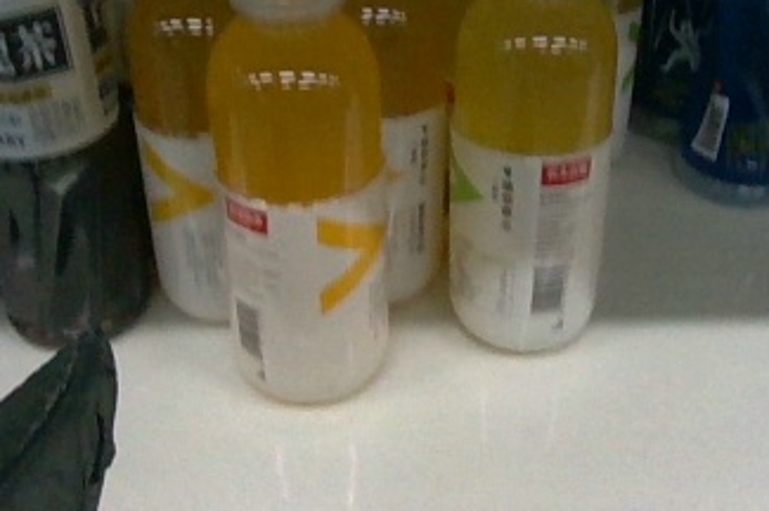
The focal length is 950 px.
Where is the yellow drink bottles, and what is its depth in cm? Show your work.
Pixel: (306, 166)
Opposite edges: (216, 175), (384, 160)
Size in the image = sqrt((384 - 216)^2 + (175 - 160)^2) = 169 px
Actual size ≈ 6.0 cm
Distance = focal length * actual size / size in the image = 950 * 6.0 / 169 = 33.7 cm
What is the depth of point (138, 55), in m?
0.372
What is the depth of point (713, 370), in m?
0.408
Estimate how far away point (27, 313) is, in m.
0.404
